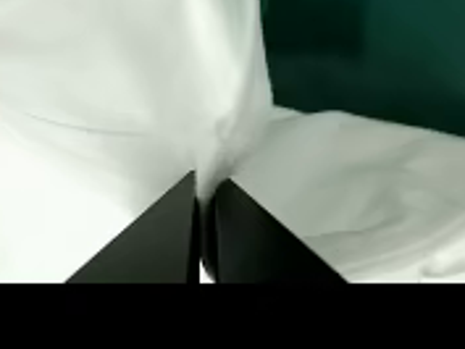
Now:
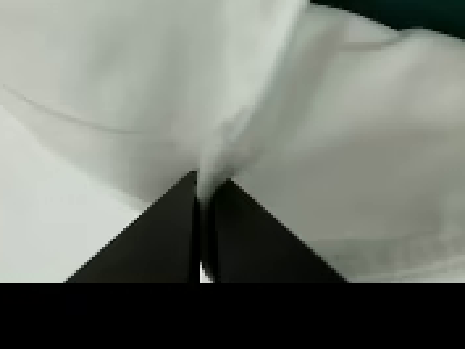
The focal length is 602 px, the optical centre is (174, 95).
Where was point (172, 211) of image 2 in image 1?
on the gripper
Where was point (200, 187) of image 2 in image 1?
on the gripper
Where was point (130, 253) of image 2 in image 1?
on the gripper
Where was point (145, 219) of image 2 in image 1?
on the gripper
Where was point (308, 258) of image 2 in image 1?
on the gripper
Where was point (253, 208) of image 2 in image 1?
on the gripper
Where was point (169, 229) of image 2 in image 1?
on the gripper
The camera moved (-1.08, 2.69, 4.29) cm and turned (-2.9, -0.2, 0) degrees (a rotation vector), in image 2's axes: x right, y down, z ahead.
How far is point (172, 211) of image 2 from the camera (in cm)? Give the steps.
Same point in image 1: it moves with the camera, so can't triangulate
Depth by eye ~ 13.7 cm
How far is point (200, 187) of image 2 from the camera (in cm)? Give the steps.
Same point in image 1: it moves with the camera, so can't triangulate
Depth by eye ~ 15.1 cm
